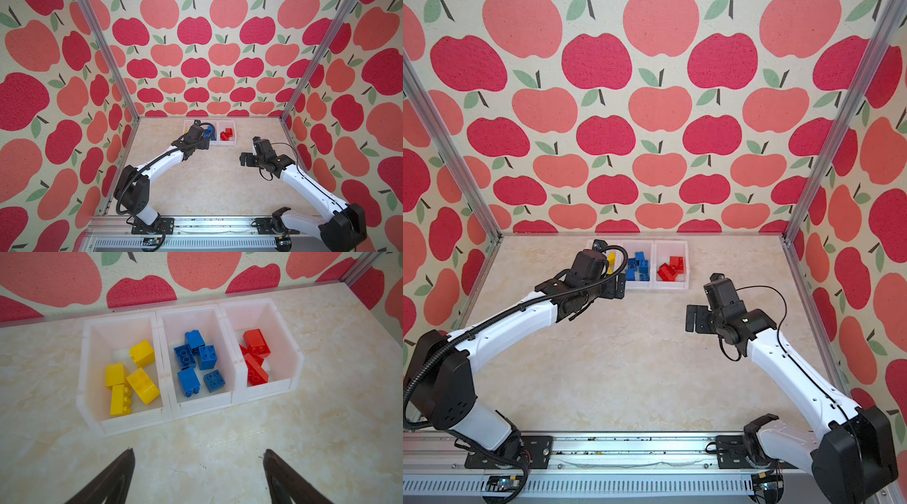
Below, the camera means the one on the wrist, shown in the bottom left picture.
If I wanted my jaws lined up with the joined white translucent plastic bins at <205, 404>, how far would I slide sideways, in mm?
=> Right 13 millimeters.
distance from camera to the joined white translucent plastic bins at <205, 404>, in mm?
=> About 241 millimeters.
